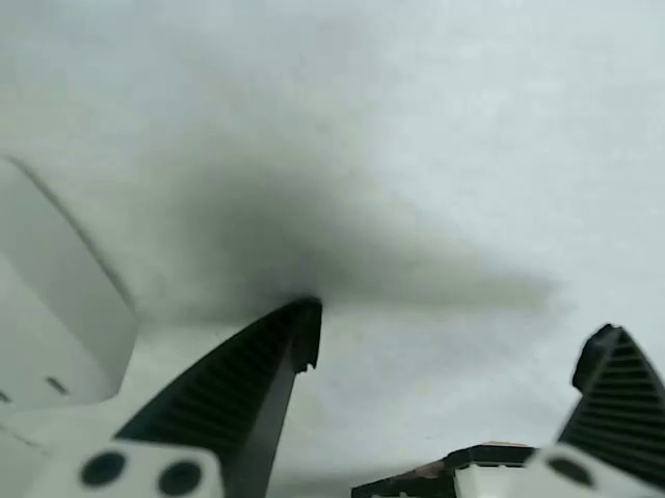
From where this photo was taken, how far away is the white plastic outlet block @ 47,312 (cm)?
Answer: The white plastic outlet block @ 47,312 sits about 7.4 centimetres away.
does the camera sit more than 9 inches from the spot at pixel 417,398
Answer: no
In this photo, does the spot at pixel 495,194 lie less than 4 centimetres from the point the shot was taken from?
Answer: no
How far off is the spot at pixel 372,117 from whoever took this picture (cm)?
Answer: Roughly 7.0 centimetres.
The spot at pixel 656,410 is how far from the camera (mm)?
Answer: It's about 82 millimetres away.
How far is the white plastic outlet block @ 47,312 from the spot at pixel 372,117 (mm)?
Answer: ~58 millimetres
